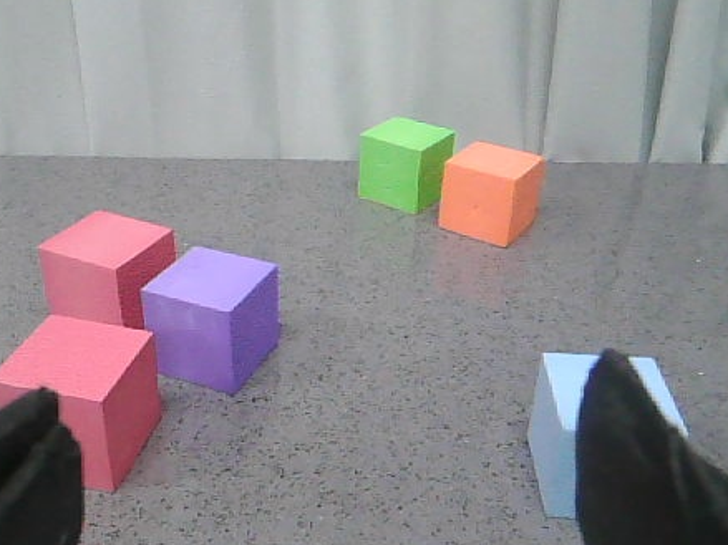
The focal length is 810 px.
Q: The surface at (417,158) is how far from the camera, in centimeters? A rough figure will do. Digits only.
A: 67
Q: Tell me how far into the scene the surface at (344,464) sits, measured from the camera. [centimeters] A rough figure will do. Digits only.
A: 44
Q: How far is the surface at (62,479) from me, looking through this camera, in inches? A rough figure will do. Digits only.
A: 4
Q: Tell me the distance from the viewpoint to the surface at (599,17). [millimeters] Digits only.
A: 733
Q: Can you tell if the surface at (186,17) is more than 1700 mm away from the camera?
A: Nope
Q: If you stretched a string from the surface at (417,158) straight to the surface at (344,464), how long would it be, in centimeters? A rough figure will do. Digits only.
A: 31
